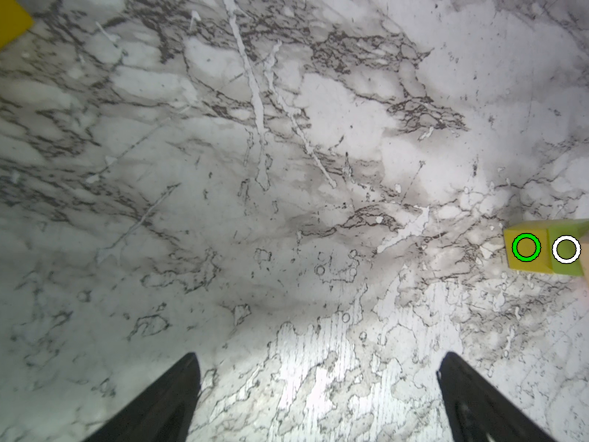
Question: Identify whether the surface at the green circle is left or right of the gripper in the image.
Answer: Right

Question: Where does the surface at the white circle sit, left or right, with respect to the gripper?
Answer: Right

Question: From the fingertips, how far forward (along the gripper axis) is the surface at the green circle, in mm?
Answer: 89 mm

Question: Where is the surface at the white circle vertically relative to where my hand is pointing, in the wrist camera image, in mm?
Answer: 7 mm up

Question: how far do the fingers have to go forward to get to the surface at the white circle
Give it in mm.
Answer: 69 mm

